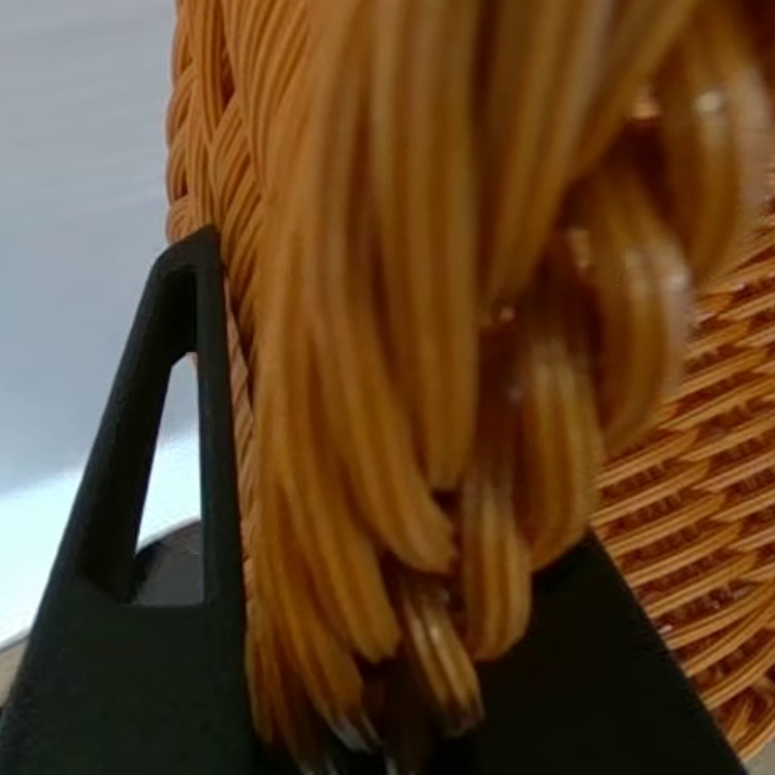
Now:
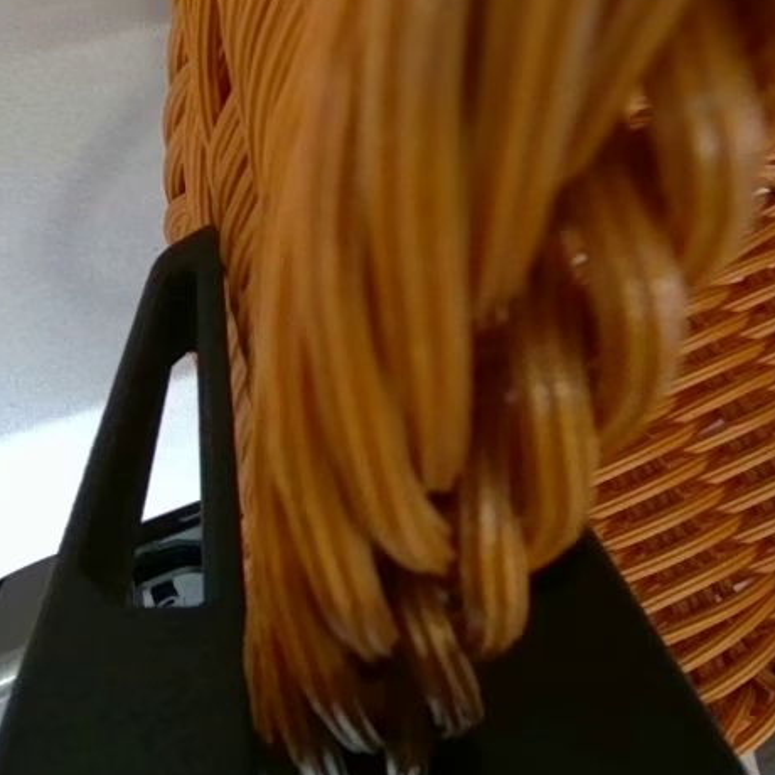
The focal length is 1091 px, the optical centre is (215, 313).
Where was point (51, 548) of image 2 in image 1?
[191, 509]
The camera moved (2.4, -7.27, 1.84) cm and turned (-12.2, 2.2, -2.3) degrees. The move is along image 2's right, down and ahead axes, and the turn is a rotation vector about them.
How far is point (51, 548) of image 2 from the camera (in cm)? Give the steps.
Match in image 1: (191, 509)
Lens distortion: small
Without the rotation = (191, 509) rotated by (12.2, -2.2, 2.3) degrees = (146, 273)
Disparity in y = 273 − 548 = -275 px
Pixels from centre = 273 − 313 = -40 px
Depth = (focal length × move down − pixels from centre × move ahead) / disparity = (1091 × (-7.27) − (-40) × 1.84) / (-275) = (-7931.57 − (-73.6)) / (-275) = -7857.97 / (-275) = 28.6 cm
